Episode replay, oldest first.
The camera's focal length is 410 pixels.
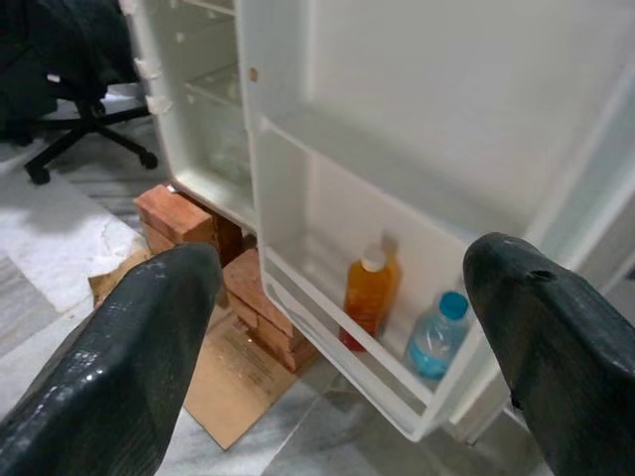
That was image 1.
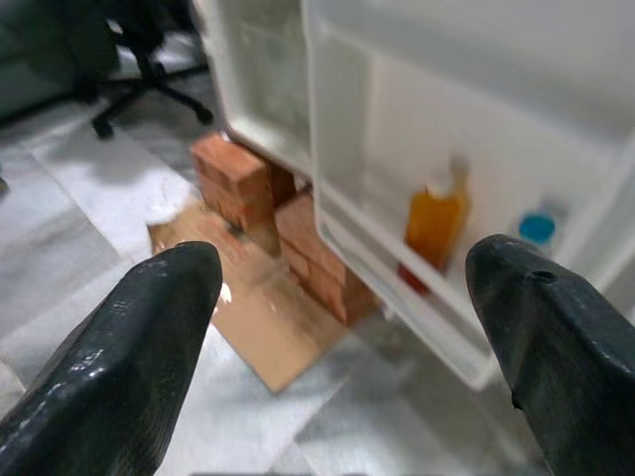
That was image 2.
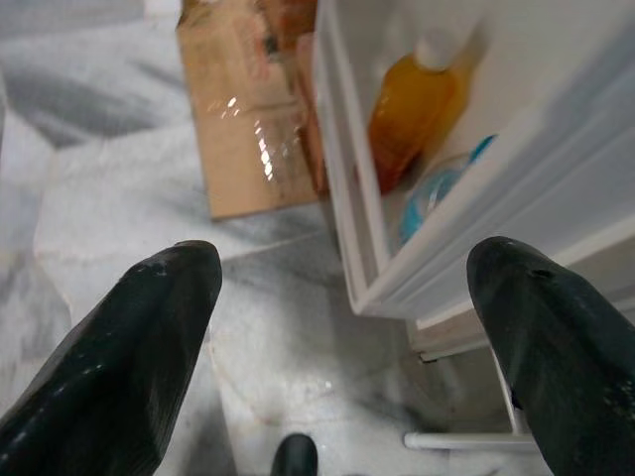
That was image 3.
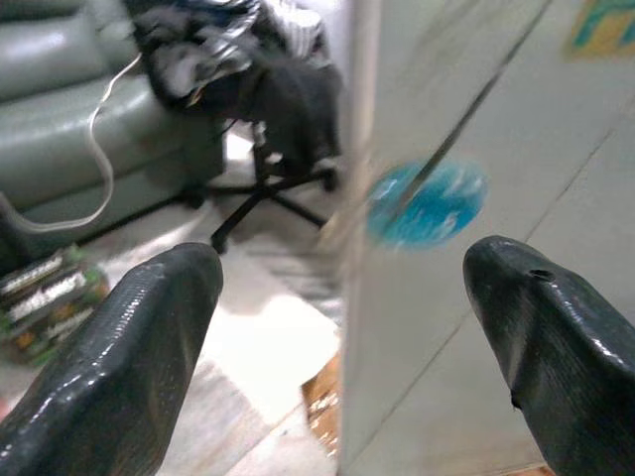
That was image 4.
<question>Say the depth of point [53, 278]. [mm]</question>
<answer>947</answer>
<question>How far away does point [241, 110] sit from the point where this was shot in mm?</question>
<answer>937</answer>
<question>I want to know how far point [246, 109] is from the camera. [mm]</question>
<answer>933</answer>
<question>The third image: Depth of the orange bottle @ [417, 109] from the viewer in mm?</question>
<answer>331</answer>
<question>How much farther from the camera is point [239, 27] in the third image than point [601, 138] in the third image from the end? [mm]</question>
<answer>675</answer>
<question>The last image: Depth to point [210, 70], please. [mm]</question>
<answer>878</answer>
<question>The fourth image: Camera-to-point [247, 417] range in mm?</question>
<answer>857</answer>
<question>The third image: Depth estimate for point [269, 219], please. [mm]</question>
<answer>764</answer>
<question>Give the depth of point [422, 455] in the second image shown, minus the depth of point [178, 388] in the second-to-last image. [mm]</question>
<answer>631</answer>
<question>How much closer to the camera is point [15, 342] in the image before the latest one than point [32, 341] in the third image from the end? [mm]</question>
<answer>225</answer>
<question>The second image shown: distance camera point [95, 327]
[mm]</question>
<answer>60</answer>
